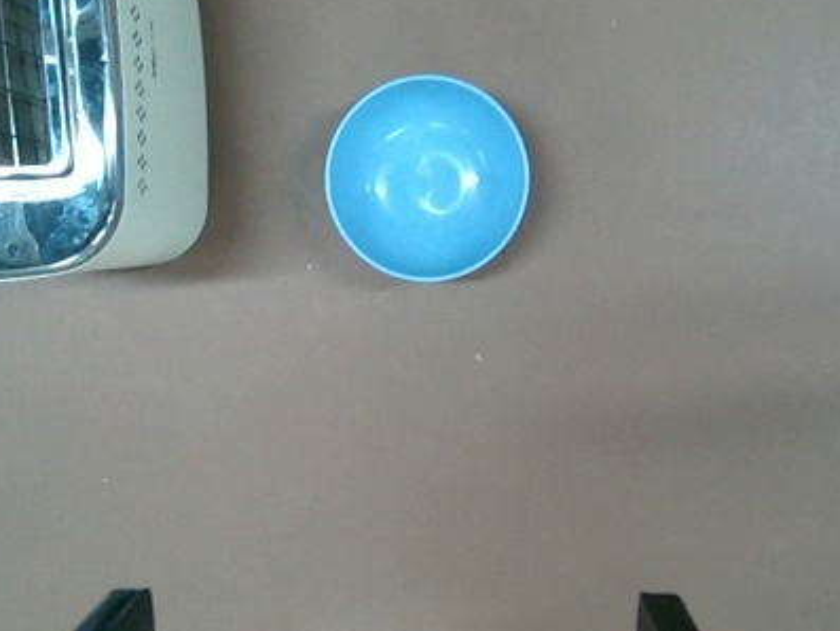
[request] Looking at the blue bowl at column 428, row 164, how wide is it in cm?
[reply] 13.7 centimetres
[request] From where this photo was taken, how far away is the blue bowl at column 428, row 164 in cm?
[reply] 57.8 centimetres
